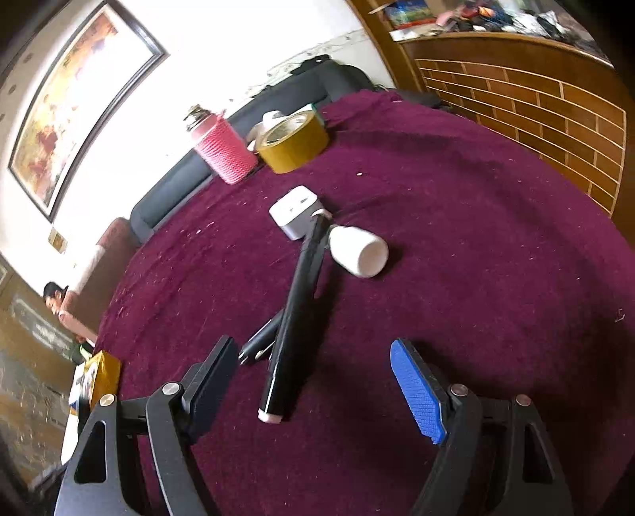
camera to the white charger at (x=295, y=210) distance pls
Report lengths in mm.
I'd estimate 211 mm.
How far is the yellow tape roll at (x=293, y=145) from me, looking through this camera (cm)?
Estimated at 31 cm.
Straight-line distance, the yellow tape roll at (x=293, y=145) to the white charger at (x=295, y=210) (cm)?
Somewhere around 16 cm.
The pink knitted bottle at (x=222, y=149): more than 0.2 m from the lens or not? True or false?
true
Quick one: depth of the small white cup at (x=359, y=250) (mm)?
Looks like 144 mm.
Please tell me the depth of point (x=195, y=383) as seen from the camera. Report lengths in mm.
About 74 mm from the camera.
